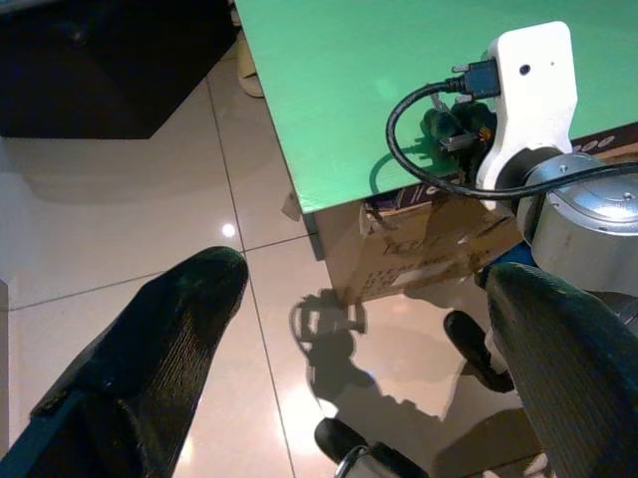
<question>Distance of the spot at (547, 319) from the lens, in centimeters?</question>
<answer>7.7 centimeters</answer>
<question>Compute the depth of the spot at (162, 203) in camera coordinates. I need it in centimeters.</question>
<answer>88.9 centimeters</answer>
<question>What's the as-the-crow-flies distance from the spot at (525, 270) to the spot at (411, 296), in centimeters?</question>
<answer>77.8 centimeters</answer>
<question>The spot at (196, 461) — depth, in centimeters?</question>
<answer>75.1 centimeters</answer>
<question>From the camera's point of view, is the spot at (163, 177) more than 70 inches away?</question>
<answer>nope</answer>
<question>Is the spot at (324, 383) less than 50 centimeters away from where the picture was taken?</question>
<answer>nope</answer>
